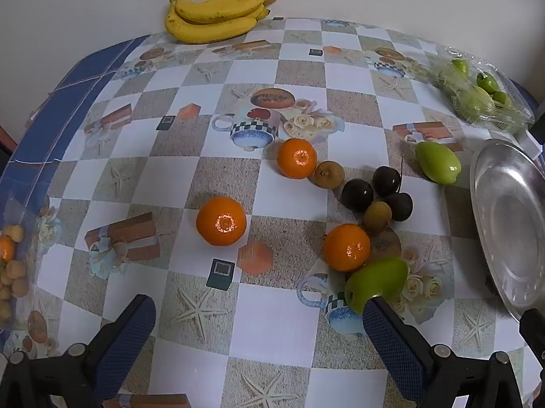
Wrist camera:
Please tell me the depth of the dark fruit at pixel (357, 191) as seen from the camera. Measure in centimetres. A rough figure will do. 20 cm.
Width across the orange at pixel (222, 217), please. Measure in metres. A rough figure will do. 0.04 m.
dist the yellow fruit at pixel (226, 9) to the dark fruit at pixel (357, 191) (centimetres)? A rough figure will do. 38 cm.
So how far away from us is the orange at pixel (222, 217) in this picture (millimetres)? 193 mm.
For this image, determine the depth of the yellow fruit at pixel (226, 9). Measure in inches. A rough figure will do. 12 in.
